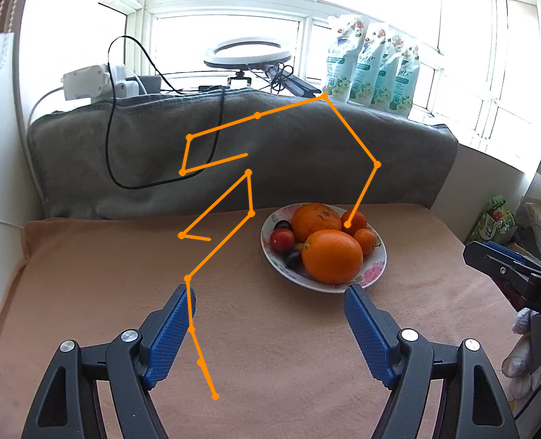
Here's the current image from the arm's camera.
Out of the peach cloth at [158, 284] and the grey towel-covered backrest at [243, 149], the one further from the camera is the grey towel-covered backrest.
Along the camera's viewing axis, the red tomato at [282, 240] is 12 in out.
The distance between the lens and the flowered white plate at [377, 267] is 11 in.
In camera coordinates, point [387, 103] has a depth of 19 in.
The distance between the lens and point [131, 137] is 10 in.
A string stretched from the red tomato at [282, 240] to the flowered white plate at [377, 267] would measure 5 in.
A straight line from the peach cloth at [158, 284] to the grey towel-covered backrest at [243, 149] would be 8 in long.
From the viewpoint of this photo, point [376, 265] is 12 in away.
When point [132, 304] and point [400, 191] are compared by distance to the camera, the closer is point [132, 304].
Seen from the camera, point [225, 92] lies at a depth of 11 in.
